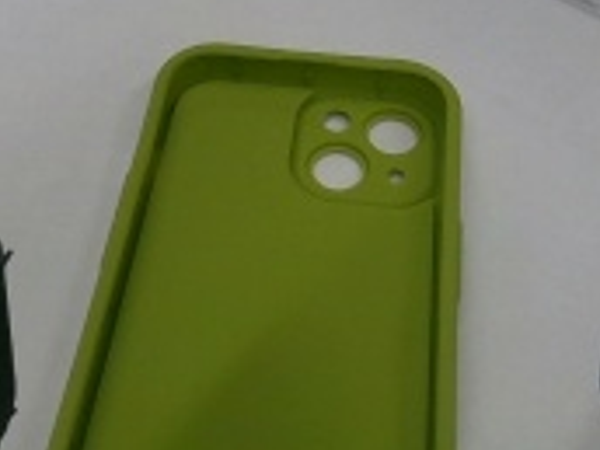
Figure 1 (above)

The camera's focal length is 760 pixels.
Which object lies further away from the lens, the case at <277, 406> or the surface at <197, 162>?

The surface at <197, 162>

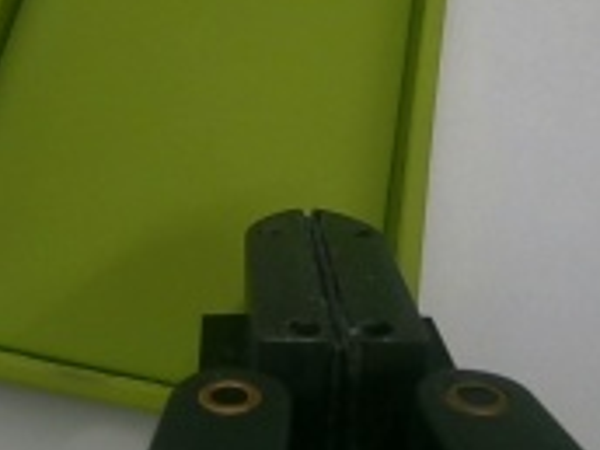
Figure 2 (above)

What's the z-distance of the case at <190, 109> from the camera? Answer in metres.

Approximately 0.127 m

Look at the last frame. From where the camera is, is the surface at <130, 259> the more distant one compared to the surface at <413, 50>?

No

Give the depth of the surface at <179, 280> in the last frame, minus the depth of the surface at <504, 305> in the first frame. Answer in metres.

-0.059 m

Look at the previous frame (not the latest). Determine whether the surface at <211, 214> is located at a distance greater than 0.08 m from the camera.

Yes

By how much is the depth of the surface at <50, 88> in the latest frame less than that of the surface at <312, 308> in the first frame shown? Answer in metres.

0.045 m

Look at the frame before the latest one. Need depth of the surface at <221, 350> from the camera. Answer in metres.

Approximately 0.161 m

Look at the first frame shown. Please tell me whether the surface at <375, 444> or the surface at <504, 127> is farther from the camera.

The surface at <504, 127>

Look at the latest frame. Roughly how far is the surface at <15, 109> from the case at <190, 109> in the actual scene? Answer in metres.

Approximately 0.029 m

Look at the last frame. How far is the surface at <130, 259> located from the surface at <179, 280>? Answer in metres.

Approximately 0.009 m

